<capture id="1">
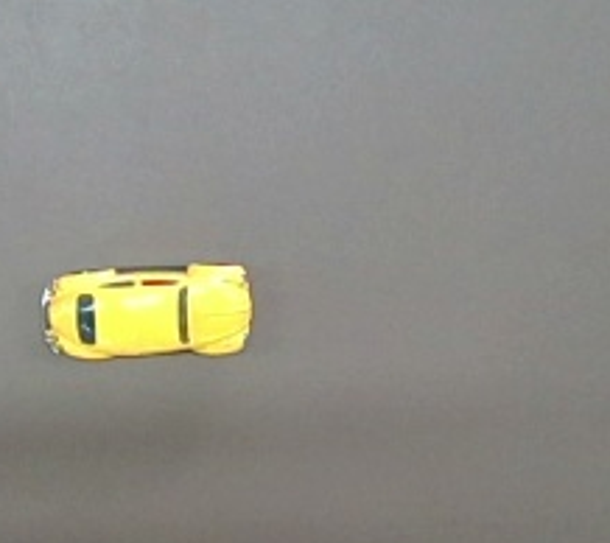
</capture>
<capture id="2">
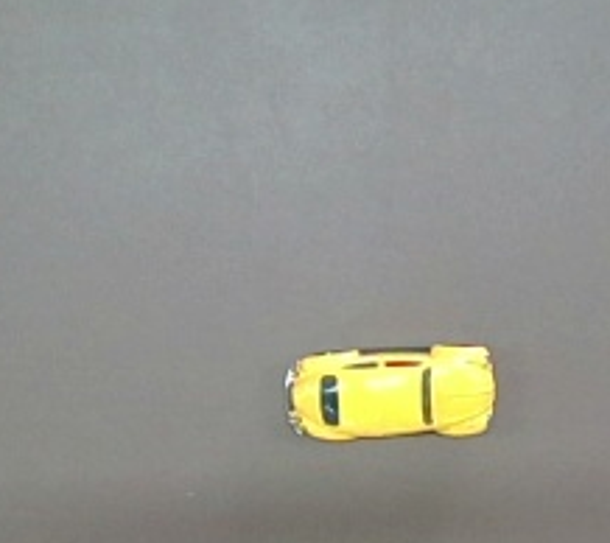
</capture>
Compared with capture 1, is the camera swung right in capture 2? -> no
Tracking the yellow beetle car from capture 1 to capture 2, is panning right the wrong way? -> no
